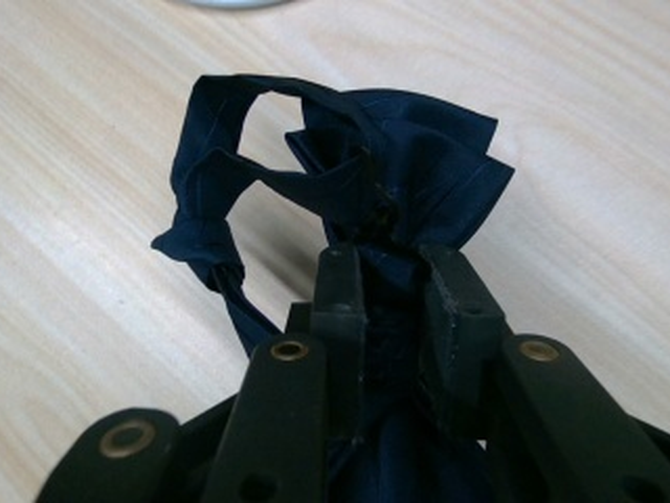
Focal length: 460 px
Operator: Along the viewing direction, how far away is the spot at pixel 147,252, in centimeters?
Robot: The camera is 17.6 cm from the spot at pixel 147,252.
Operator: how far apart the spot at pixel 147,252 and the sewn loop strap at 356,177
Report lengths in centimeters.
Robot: Around 10.9 cm.
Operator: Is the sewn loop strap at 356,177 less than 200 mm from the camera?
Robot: Yes.
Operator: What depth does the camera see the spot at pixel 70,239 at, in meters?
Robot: 0.181 m from the camera.
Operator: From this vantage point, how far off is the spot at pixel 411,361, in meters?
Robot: 0.096 m.
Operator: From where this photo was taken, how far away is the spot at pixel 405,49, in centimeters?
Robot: 17.5 cm or so.
